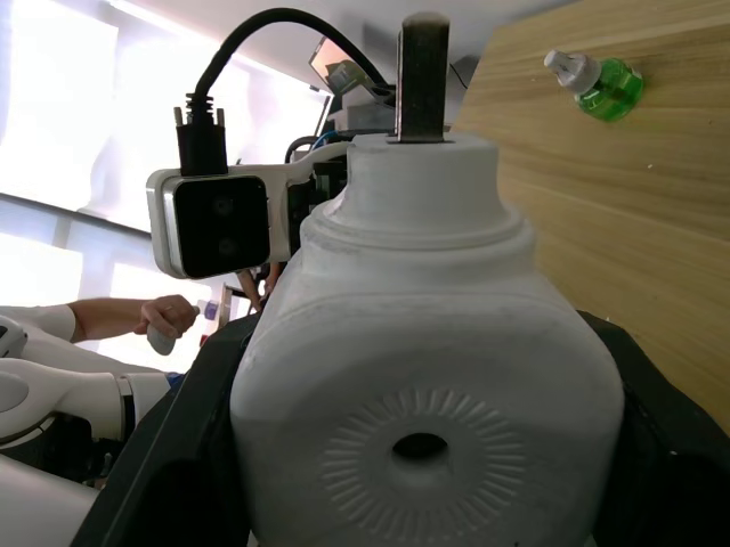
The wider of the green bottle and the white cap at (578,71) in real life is the green bottle.
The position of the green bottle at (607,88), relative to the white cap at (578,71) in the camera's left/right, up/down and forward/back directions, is 25 millimetres right, 13 millimetres down and 3 millimetres forward.
